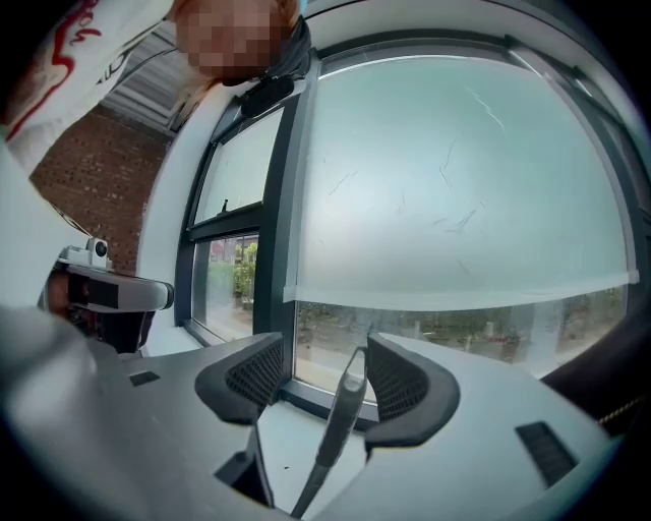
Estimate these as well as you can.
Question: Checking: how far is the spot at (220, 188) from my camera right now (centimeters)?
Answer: From the viewpoint of this photo, the spot at (220, 188) is 85.8 cm away.

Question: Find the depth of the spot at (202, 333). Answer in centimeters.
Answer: The distance from the camera to the spot at (202, 333) is 74.5 cm.

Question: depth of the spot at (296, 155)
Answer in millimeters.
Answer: The depth of the spot at (296, 155) is 568 mm.

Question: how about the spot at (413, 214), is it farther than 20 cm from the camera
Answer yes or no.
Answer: yes

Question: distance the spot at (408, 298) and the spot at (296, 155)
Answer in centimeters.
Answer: distance from the spot at (408, 298) to the spot at (296, 155) is roughly 67.1 cm

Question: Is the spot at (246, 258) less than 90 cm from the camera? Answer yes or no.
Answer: yes

